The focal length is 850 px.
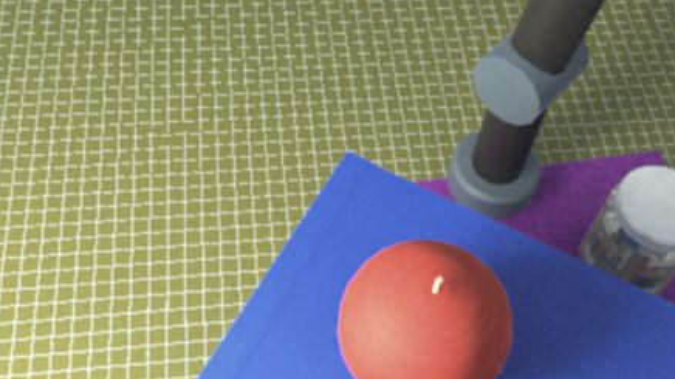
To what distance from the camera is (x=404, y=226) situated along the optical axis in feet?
1.46

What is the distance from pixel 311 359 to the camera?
1.320 feet

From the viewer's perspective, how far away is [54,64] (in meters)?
0.84

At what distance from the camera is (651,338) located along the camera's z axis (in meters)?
0.41

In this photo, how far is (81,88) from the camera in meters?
0.82

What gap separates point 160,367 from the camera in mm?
679

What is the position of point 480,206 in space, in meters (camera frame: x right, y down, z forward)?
(0.127, 0.015, 0.747)

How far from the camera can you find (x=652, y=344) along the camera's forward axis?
16.24 inches

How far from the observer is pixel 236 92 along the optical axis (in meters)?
0.83

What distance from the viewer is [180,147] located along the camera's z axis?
79.3 centimetres
